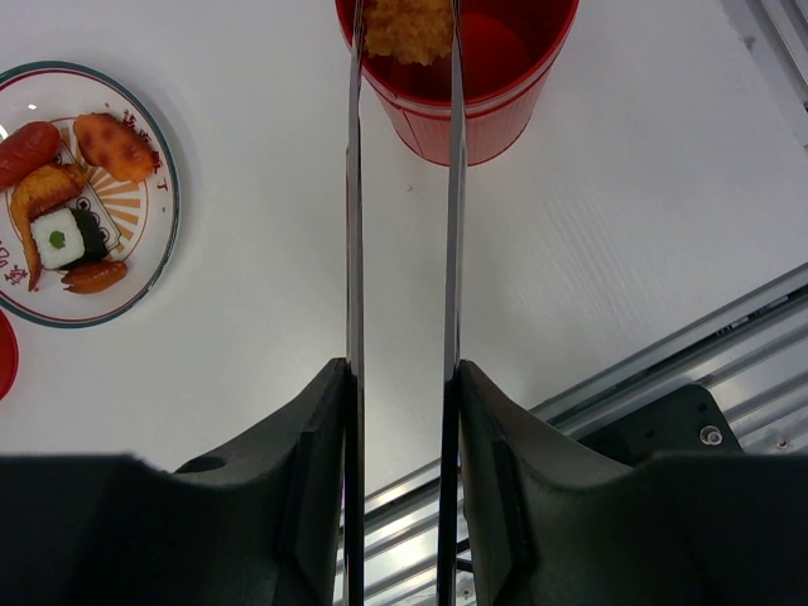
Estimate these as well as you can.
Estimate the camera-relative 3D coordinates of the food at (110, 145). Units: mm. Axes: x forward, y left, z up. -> 359, 219, 119
